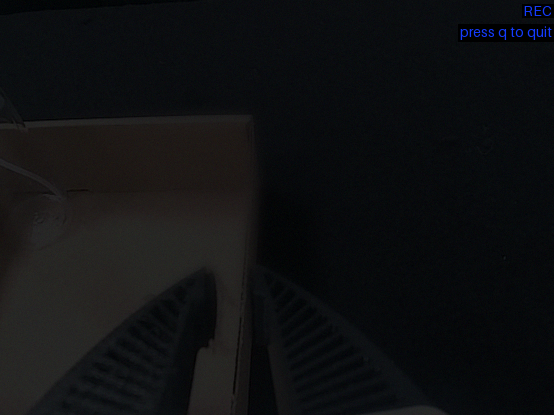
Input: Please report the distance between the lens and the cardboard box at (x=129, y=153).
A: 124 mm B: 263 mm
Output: B
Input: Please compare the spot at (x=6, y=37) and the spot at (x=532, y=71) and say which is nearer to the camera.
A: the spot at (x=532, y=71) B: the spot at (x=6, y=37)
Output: A
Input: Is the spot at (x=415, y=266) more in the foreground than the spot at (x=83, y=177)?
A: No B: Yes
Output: B
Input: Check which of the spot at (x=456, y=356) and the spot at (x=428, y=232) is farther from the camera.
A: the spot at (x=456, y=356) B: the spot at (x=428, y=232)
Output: B
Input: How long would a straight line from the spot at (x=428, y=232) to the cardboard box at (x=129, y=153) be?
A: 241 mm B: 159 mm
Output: B
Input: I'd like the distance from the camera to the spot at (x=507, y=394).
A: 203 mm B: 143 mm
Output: A
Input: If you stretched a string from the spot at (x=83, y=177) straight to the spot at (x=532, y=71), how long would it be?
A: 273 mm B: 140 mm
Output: A
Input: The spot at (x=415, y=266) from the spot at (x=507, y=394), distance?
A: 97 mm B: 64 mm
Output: B
